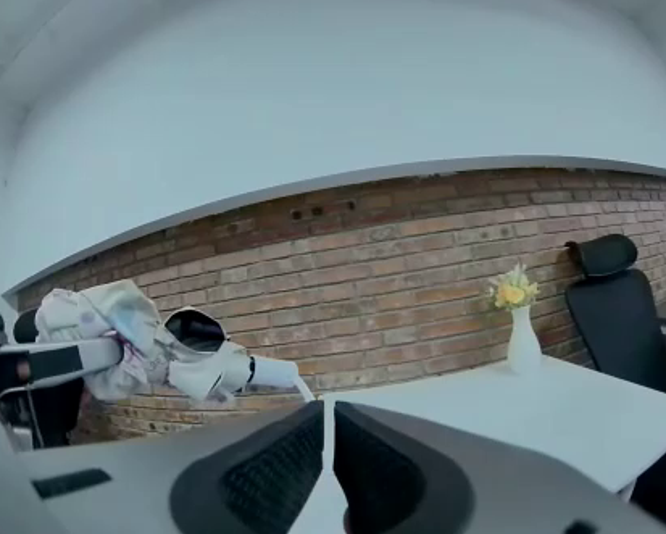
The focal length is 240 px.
| the umbrella @ (129, 339) depth (from camera) | 166 mm |
| dist the table @ (534, 413) to the umbrella @ (129, 339) | 715 mm |
| range to the table @ (534, 413) | 396 mm |
| lens-to-pixel (423, 160) distance | 702 mm |
